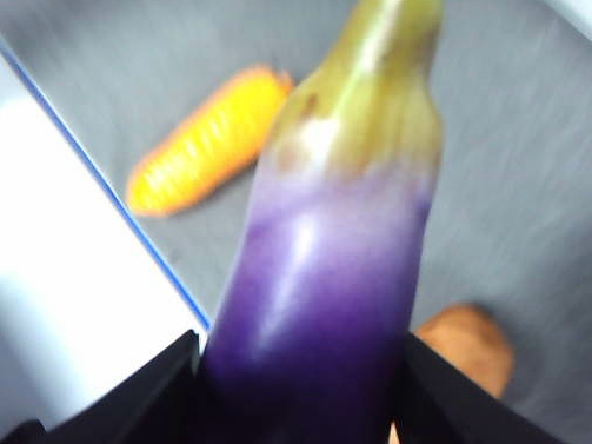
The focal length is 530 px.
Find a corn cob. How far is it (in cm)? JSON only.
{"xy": [207, 141], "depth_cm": 34.9}
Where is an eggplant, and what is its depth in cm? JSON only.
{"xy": [317, 289], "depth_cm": 9.3}
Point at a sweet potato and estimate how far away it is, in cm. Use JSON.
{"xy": [469, 346], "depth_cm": 29.6}
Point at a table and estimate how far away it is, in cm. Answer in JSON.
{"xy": [563, 170], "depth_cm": 33.4}
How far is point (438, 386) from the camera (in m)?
0.09
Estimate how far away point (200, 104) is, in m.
0.40
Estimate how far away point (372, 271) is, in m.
0.10
